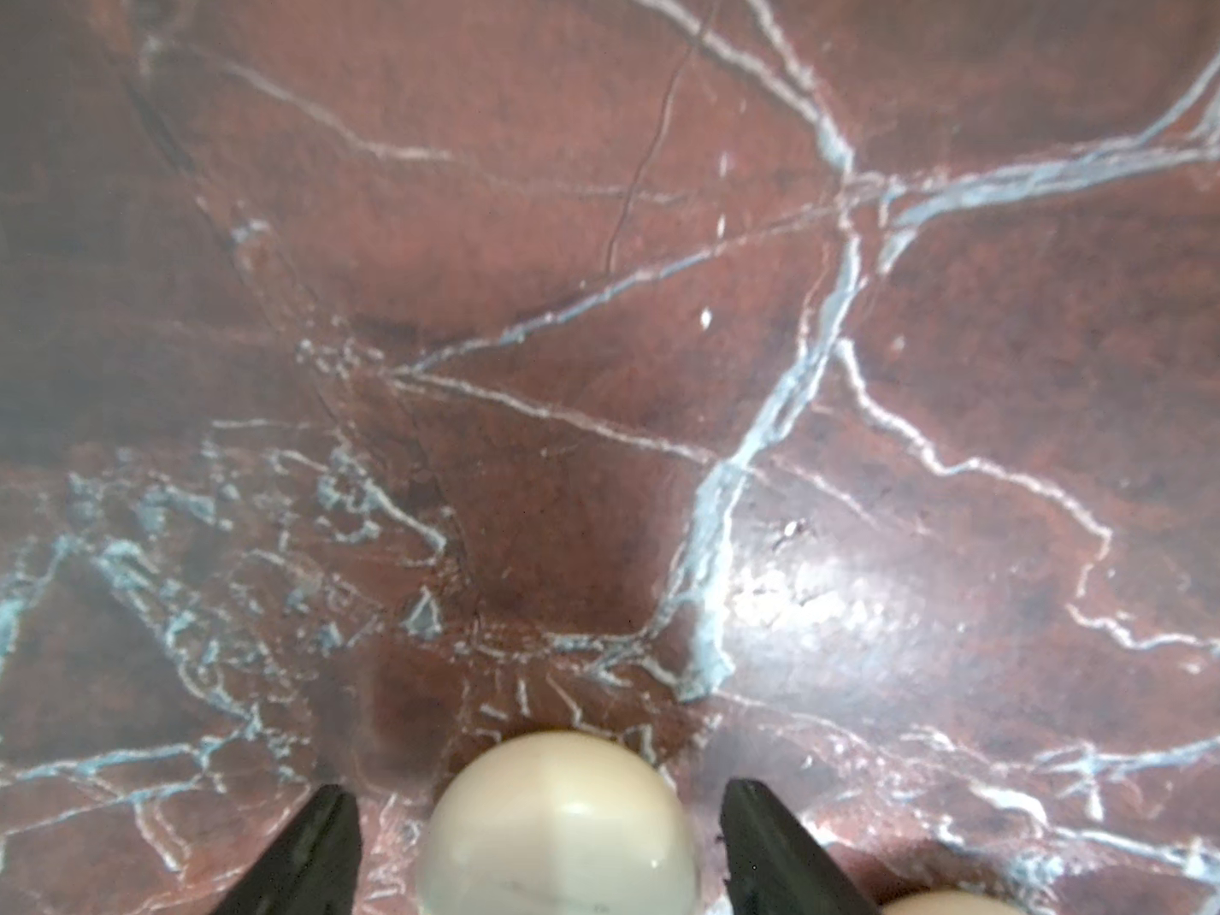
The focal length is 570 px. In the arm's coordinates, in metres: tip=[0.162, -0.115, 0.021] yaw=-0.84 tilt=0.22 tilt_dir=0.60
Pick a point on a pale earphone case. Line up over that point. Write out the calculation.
Pale earphone case: at (560, 867)
Where the gripper would land: (540, 803)
Offset right in the picture: about 0.002 m
Offset up in the picture: about -0.005 m
Picture right, in the arm's axes = (cos(yaw), sin(yaw)) = (cos(-0.84), sin(-0.84)) = (0.667, -0.745)
Picture up, in the arm's axes = (-sin(yaw), cos(yaw)) = (0.745, 0.667)
Move = offset right * picture right + offset up * picture up = 0.002 * (0.667, -0.745) + (-0.005) * (0.745, 0.667) = (-0.002, -0.005) m
New position = tip + move = (0.162, -0.115) + (-0.002, -0.005) = (0.160, -0.120) m
Distance to move = sqrt((-0.002)^2 + (-0.005)^2) = 0.005 m
Already lined up (within 0.02 m)? 0.005 < 0.02, so yes
